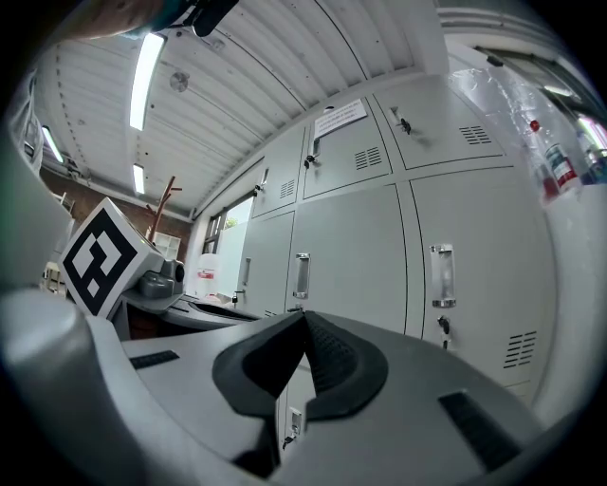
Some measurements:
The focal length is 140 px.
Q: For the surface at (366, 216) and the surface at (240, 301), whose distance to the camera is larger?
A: The surface at (240, 301)
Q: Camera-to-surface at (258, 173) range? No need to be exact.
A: 193 cm
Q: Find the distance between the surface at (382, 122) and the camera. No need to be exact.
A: 32 cm
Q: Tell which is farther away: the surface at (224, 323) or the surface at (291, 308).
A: The surface at (291, 308)
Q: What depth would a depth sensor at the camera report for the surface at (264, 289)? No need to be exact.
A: 44 cm
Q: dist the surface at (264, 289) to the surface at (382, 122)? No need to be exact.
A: 63 cm
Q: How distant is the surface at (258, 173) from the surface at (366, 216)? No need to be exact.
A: 206 cm
